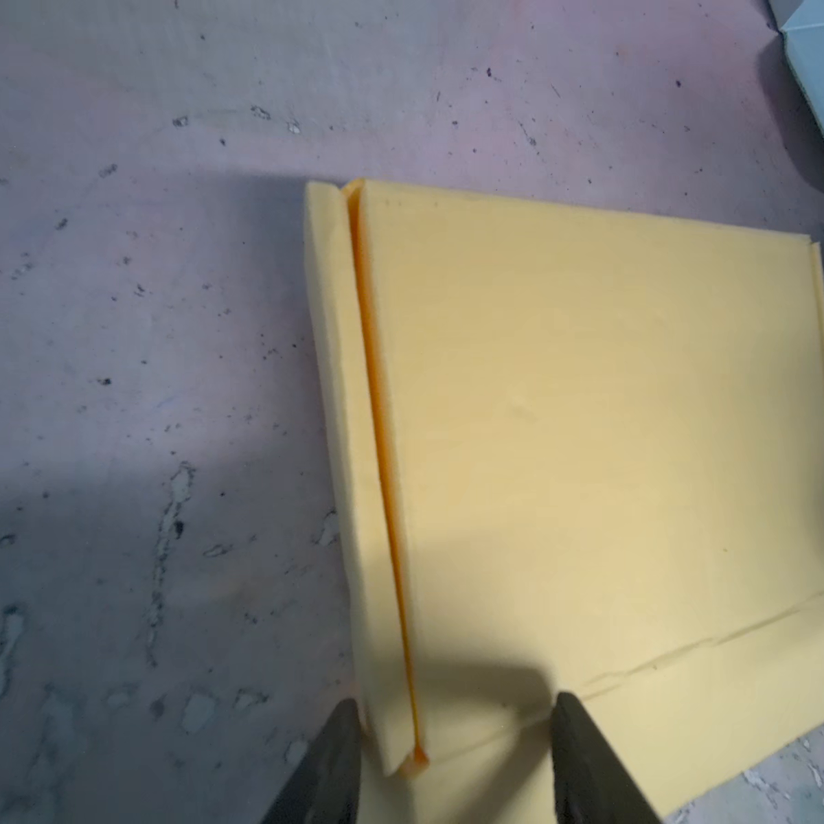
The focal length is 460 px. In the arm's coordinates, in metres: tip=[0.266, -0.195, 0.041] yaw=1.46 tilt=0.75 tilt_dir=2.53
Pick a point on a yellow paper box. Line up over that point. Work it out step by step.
Yellow paper box: pixel (589, 441)
Where the gripper would land: (448, 718)
Gap right in the image ~ 0.032 m
Gap up in the image ~ 0.054 m
Image right, in the arm's axes = (cos(yaw), sin(yaw)) = (cos(1.46), sin(1.46)) = (0.111, 0.994)
Image up, in the arm's axes = (-sin(yaw), cos(yaw)) = (-0.994, 0.111)
Move = gap right * image right + gap up * image up = 0.032 * (0.111, 0.994) + 0.054 * (-0.994, 0.111) = (-0.050, 0.038) m
Target = tip + move = (0.266, -0.195) + (-0.050, 0.038) = (0.216, -0.157) m
Distance to move = sqrt((-0.050)**2 + 0.038**2) = 0.063 m
Already lined up (within 0.02 m)? 0.063 >= 0.02, so no
